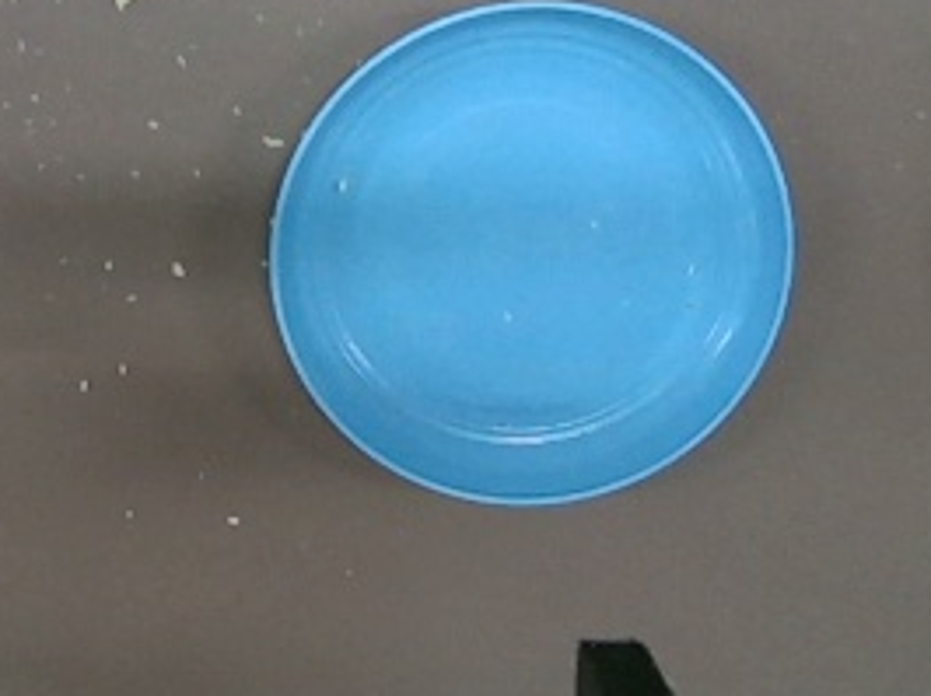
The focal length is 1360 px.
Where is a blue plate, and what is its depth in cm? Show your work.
Position in the image: (530, 232)
Edge pixels: (271, 251), (792, 251)
Size in pixels = 792 - 271 = 521 px
Physical size: about 19.8 cm
Distance = focal length * physical size / size in pixels = 1360 * 19.8 / 521 = 51.7 cm
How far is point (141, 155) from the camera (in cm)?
53.7
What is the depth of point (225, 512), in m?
0.56
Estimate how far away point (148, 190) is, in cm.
54.0
